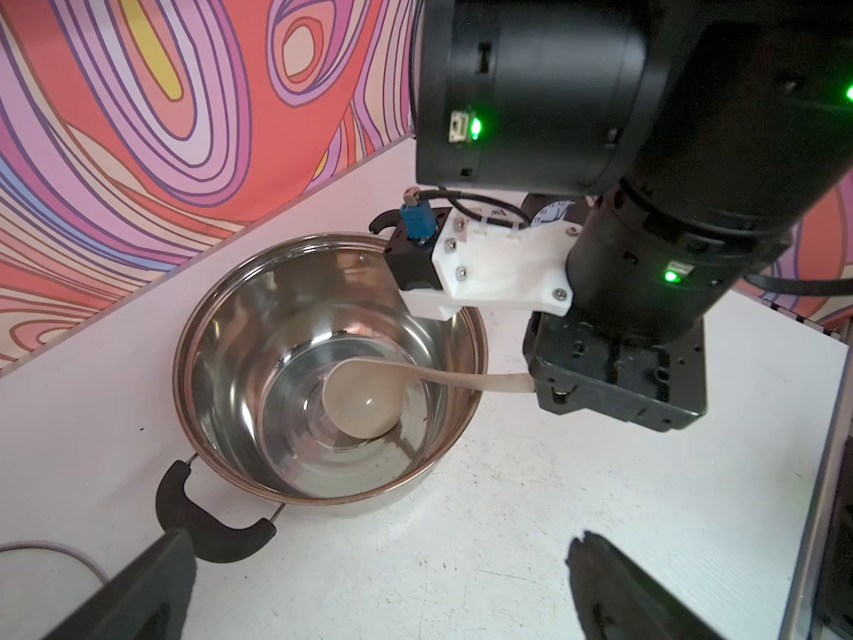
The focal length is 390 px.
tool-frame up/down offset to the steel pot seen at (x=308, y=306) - Down 82 millimetres.
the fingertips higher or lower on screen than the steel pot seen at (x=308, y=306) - Lower.
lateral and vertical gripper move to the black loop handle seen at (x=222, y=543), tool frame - Left 99 millimetres; down 131 millimetres.
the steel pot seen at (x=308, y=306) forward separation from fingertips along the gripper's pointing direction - 335 millimetres.
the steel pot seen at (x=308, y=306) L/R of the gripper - Left.
